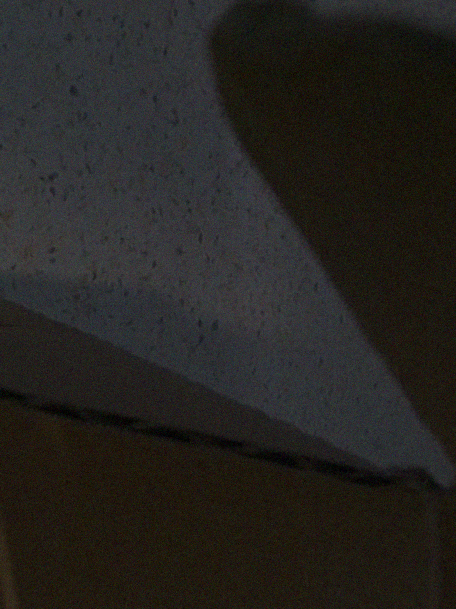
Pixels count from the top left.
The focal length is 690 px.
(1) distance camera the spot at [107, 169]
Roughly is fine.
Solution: 23 cm
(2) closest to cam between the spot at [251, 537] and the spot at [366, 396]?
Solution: the spot at [251, 537]
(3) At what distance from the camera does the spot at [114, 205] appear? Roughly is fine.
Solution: 23 cm
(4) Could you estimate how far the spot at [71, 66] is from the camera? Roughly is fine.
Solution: 21 cm
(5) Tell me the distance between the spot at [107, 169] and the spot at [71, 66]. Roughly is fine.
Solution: 3 cm
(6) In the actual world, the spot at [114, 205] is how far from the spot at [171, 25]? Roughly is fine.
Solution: 6 cm
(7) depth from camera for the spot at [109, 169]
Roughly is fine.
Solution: 23 cm
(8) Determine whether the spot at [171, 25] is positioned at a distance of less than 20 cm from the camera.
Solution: no
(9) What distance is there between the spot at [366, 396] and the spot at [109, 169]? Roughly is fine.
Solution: 22 cm
